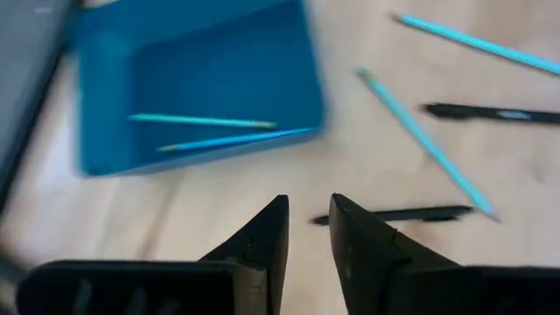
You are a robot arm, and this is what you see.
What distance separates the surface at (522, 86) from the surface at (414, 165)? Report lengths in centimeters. 11.9 cm
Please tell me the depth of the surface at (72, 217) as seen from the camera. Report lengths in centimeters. 36.3 cm
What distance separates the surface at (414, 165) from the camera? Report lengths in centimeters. 26.9 cm
